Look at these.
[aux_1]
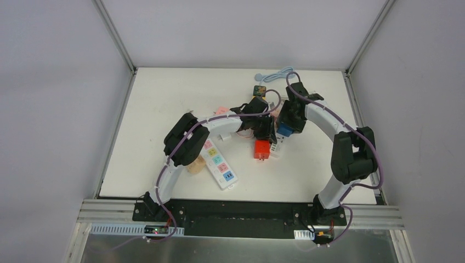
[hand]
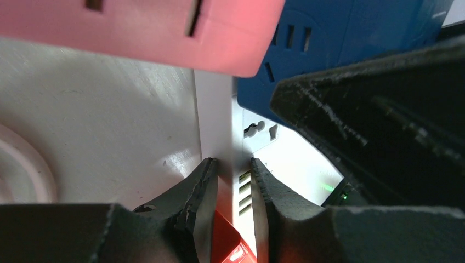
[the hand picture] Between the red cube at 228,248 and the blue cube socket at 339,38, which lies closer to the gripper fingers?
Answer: the red cube
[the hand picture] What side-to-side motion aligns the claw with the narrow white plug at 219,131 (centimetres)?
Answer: 0.7 centimeters left
